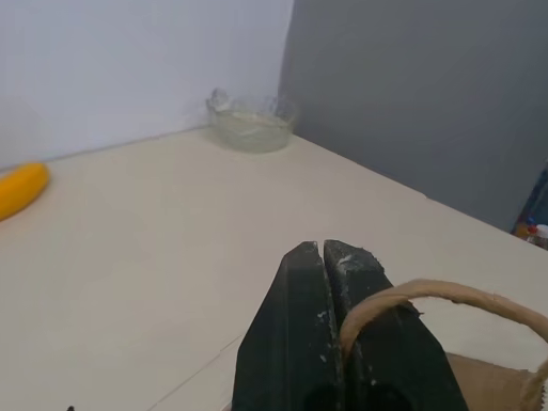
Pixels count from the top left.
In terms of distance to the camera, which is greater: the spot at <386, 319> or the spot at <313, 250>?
the spot at <313, 250>
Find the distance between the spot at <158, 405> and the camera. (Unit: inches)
about 11.6 in
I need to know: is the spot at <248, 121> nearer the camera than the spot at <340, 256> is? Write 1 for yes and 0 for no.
0
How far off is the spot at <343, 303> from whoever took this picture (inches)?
about 2.6 in
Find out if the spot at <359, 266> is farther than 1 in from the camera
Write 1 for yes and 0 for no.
1
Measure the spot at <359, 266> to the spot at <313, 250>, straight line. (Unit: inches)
about 0.6 in
